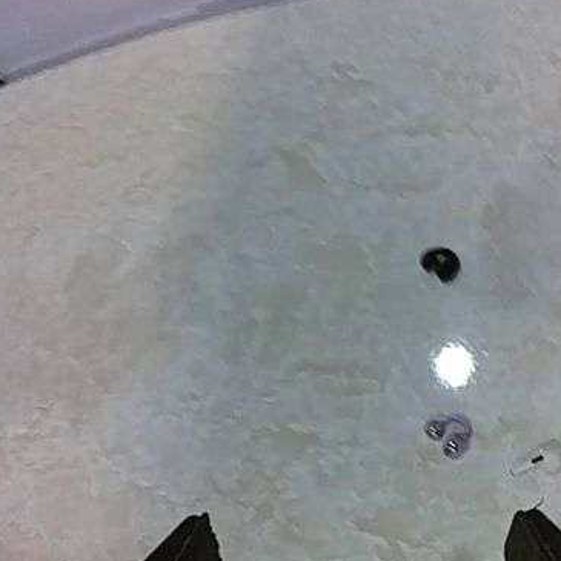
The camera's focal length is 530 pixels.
If the photo were read like a map with north at the top, which of the white earbud @ (537,458) or the black earbud @ (440,265) would be further north? Answer: the black earbud
Numbering them 1 and 2 from the left in this photo, which gets number 1, the white earbud @ (537,458) or the black earbud @ (440,265)? Answer: the black earbud
With the camera held level facing north, which way from centre lies the white earbud @ (537,458), east or west? Answer: east
Should an alarm that triggers when the black earbud @ (440,265) is left of the gripper in the camera view stay silent? Answer: yes
